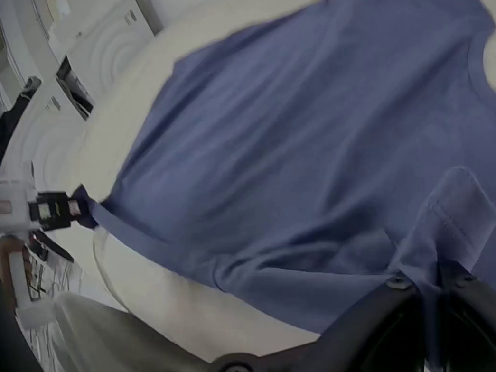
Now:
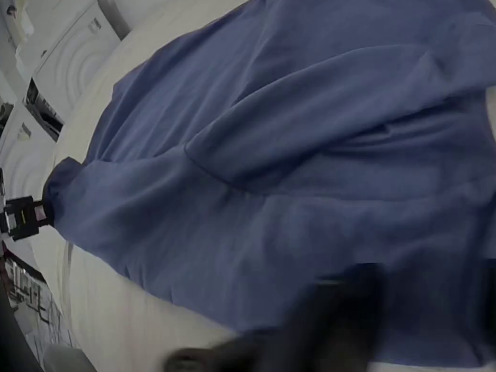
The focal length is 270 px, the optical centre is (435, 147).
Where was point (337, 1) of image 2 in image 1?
[390, 6]
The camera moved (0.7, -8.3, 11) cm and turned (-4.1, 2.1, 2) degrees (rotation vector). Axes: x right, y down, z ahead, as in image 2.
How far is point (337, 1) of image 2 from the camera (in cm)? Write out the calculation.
In image 1: (390, 6)
Lens distortion: too large to triangulate
Depth by eye ~ 20.9 cm
